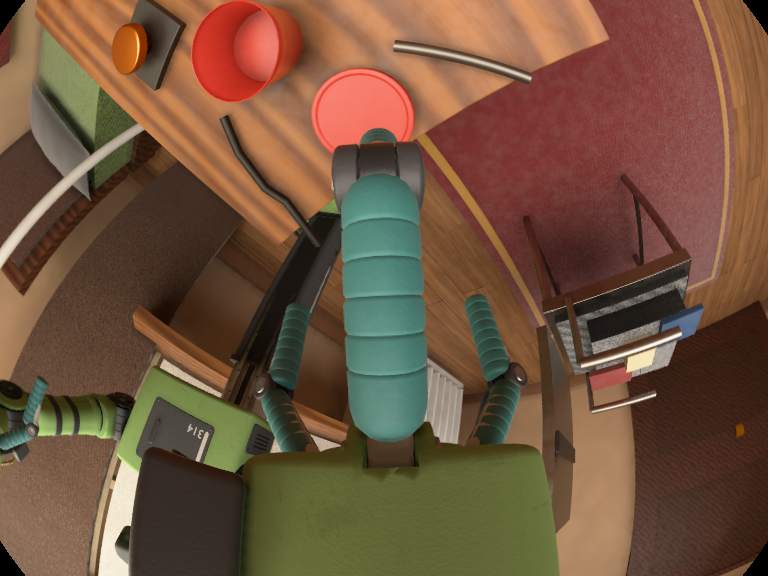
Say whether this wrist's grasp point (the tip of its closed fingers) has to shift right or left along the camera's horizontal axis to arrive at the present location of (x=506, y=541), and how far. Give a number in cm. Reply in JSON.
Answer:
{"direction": "right", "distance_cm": 1.9}

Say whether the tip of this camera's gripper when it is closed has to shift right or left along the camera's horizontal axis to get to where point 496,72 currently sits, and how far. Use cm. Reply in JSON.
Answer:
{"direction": "right", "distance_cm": 9.5}

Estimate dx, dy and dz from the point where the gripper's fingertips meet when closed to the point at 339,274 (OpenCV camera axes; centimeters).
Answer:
(-27.3, -7.1, 154.9)

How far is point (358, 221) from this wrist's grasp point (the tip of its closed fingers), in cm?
9.0

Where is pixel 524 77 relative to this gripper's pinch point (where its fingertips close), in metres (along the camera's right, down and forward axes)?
(0.119, -0.167, 0.033)

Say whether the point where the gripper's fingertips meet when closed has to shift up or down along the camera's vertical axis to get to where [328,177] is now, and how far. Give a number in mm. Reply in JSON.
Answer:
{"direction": "up", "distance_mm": 118}

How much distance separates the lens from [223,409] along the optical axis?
394 mm

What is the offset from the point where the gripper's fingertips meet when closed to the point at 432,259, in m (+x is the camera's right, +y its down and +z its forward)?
(0.254, -0.138, 1.301)

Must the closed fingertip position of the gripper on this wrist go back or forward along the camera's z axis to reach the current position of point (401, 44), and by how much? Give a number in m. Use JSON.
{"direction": "forward", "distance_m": 0.036}

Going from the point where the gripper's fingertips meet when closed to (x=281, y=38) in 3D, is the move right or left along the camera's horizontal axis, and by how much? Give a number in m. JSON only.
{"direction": "left", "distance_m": 0.080}

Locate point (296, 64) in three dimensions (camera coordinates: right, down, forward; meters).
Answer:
(-0.086, -0.219, 0.200)

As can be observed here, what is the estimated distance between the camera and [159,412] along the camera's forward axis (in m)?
0.36

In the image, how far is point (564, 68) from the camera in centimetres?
57.3

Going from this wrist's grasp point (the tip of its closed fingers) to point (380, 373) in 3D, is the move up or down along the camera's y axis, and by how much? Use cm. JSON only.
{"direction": "down", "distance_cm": 2.4}

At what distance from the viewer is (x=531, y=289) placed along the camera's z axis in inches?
55.20

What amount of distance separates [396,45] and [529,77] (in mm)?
116

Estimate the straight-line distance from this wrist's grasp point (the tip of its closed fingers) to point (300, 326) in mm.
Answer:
54

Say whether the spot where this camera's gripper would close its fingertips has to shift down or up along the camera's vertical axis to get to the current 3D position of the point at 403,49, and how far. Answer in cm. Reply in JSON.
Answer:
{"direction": "up", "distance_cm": 18.9}
